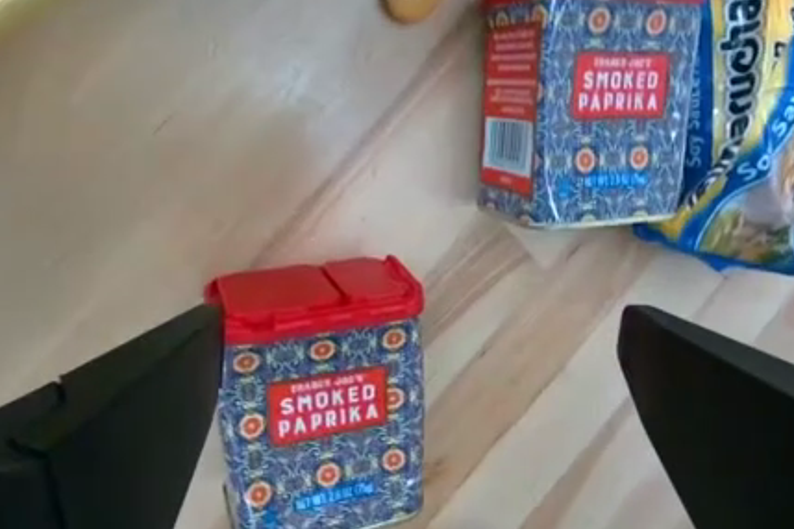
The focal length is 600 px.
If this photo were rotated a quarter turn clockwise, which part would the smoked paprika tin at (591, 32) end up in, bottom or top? bottom
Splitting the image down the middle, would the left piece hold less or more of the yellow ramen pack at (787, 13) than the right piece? less
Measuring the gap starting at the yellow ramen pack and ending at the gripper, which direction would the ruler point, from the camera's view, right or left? left
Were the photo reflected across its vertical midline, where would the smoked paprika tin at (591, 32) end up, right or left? left
